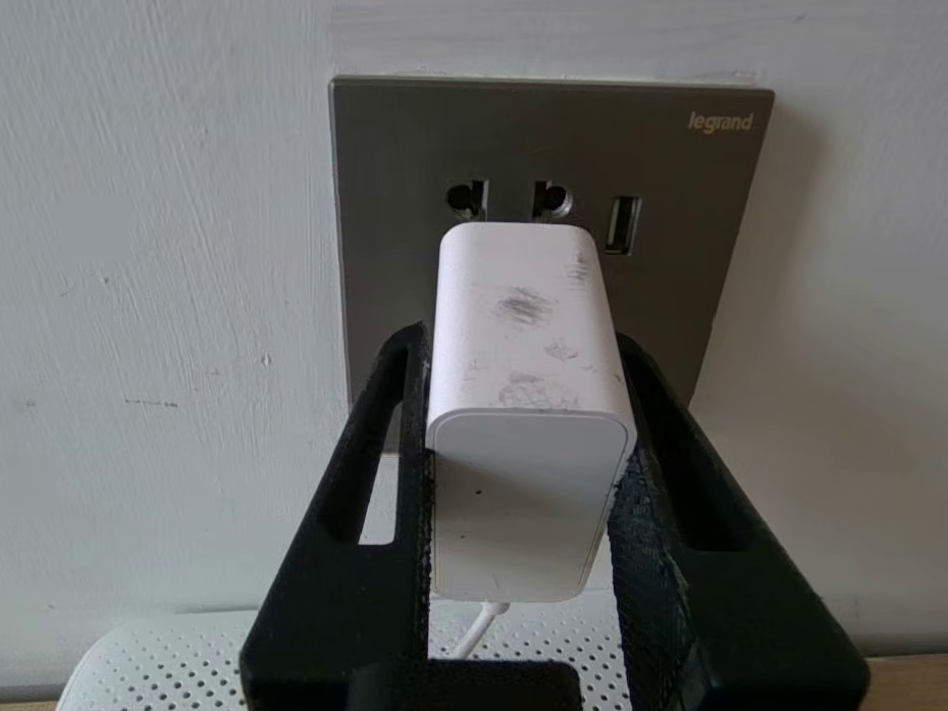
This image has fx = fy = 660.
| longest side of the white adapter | 3 inches. |
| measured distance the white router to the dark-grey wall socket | 8 inches. |
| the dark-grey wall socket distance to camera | 6 inches. |
